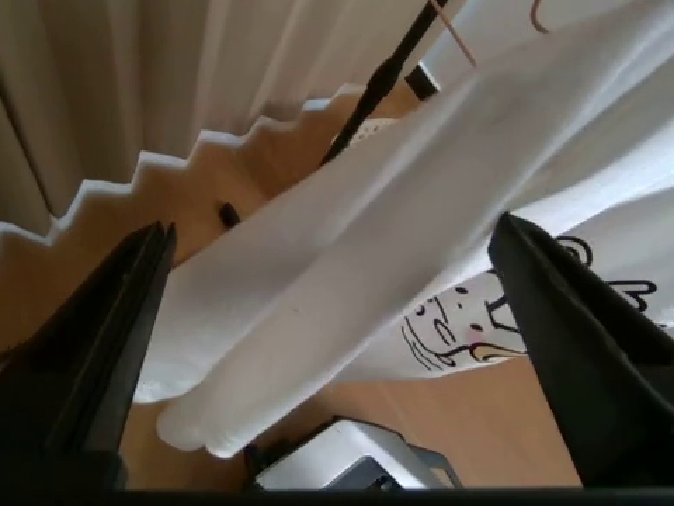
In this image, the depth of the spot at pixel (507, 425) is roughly 1.44 meters.
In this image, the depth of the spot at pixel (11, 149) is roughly 0.81 meters.
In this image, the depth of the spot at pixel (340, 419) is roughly 1.01 meters.
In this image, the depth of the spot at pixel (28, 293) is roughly 1.06 meters.
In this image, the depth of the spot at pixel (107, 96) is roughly 0.87 meters.
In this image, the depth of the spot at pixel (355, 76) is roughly 1.56 meters.
